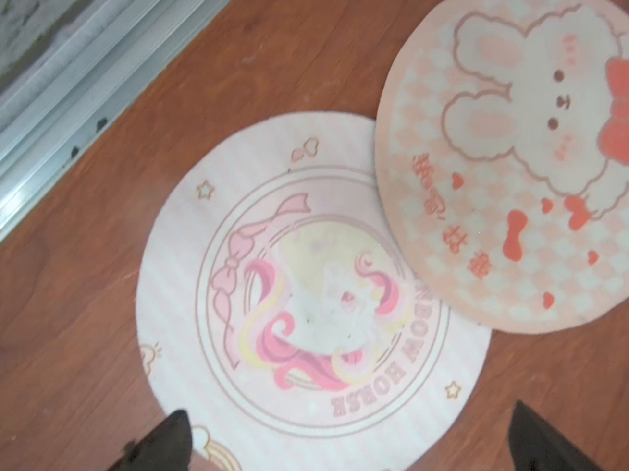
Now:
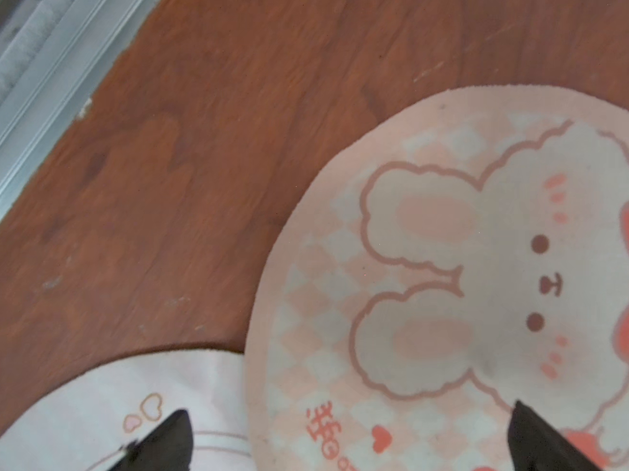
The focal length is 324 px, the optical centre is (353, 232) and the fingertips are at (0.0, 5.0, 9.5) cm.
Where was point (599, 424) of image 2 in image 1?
[587, 192]
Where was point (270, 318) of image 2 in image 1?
[393, 97]
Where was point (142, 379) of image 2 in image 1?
[306, 128]
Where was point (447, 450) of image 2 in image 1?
[496, 195]
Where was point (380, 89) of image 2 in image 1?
out of view
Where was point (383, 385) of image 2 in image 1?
[460, 149]
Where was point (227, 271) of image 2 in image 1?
[365, 68]
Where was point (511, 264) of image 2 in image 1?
[541, 85]
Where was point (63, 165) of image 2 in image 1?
out of view
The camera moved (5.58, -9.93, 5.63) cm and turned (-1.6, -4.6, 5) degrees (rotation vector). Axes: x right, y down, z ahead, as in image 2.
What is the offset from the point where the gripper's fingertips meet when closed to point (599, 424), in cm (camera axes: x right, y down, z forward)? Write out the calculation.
In image 1: (587, 192)
Lens distortion: small
With the camera's turn undone = (587, 192) rotated by (1.6, 4.6, -5) degrees = (625, 157)
Shift in y = 157 - 424 = -267 px
Pixels from centre = 157 - 232 = -75 px
Depth = (focal length · move down - pixels from centre · move ahead) / shift = (324 · (-9.93) - (-75) · 5.63) / (-267) = (-3217.32 - (-422.25)) / (-267) = -2795.07 / (-267) = 10.5 cm
Right of the camera ≈ 8.0 cm
Down from the camera ≈ 5.8 cm
Offset = (right, down, depth) - fingertips = (8.0, 5.8, 10.5) - (0.0, 5.0, 9.5) = (8.0, 0.8, 1.0) cm
If I closed now, would that point be between the fingertips? no
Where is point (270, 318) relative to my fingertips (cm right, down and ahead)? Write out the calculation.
In image 1: (393, 97)
Lens distortion: small
With the camera's turn undone = (393, 97) rotated by (1.6, 4.6, -5) degrees = (408, 80)
Shift in y = 80 - 318 = -238 px
Pixels from centre = 80 - 232 = -152 px
Depth = (focal length · move down - pixels from centre · move ahead) / shift = (324 · (-9.93) - (-152) · 5.63) / (-238) = (-3217.32 - (-855.76)) / (-238) = -2361.56 / (-238) = 9.9 cm
Right of the camera = (x - centre x) · depth / focal length = (270 - 353) · 9.9 / 324 = -2.5 cm
Down from the camera = (y - centre y) · depth / focal length = (318 - 232) · 9.9 / 324 = 2.6 cm
Offset = (right, down, depth) - fingertips = (-2.5, 2.6, 9.9) - (0.0, 5.0, 9.5) = (-2.5, -2.4, 0.4) cm
If I closed now, would that point be between the fingertips? no
